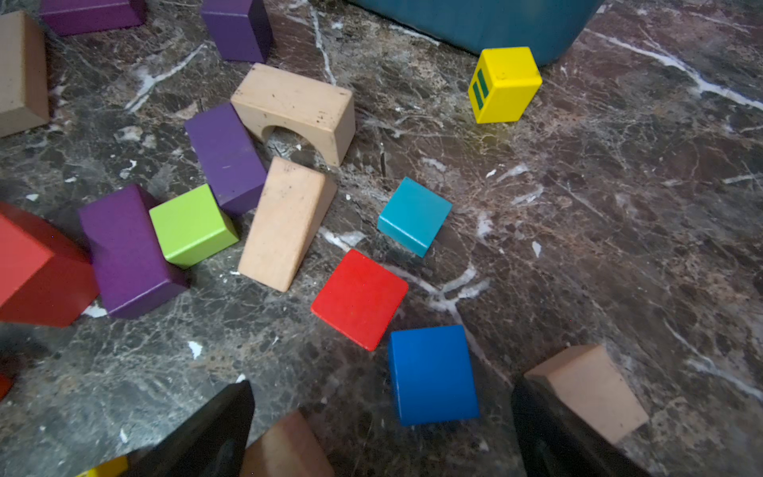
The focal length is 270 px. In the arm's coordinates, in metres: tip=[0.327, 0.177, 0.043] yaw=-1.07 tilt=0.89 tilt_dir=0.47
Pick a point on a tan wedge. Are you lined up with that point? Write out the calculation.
Tan wedge: at (590, 392)
Going straight down, the gripper lands at: (376, 393)
Error right in the image ≈ 0.085 m
Error up in the image ≈ 0.001 m
Image right, in the arm's axes = (cos(yaw), sin(yaw)) = (cos(-1.07), sin(-1.07)) = (0.480, -0.877)
Image up, in the arm's axes = (-sin(yaw), cos(yaw)) = (0.877, 0.480)
Move = error right × image right + error up × image up = 0.085 × (0.480, -0.877) + 0.001 × (0.877, 0.480) = (0.042, -0.074) m
New position = tip + move = (0.327, 0.177) + (0.042, -0.074) = (0.369, 0.103) m
Distance to move = √(0.042² + (-0.074)²) = 0.085 m
Lined up (within 0.02 m)? 0.085 ≥ 0.02, so no
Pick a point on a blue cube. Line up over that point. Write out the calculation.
Blue cube: at (431, 372)
Going straight down, the gripper lands at: (376, 393)
Error right in the image ≈ 0.019 m
Error up in the image ≈ 0.008 m
Image right, in the arm's axes = (cos(yaw), sin(yaw)) = (cos(-1.07), sin(-1.07)) = (0.480, -0.877)
Image up, in the arm's axes = (-sin(yaw), cos(yaw)) = (0.877, 0.480)
Move = error right × image right + error up × image up = 0.019 × (0.480, -0.877) + 0.008 × (0.877, 0.480) = (0.016, -0.013) m
New position = tip + move = (0.327, 0.177) + (0.016, -0.013) = (0.343, 0.164) m
Distance to move = √(0.016² + (-0.013)²) = 0.021 m
Lined up before the move (within 0.02 m)? 0.021 ≥ 0.02, so no
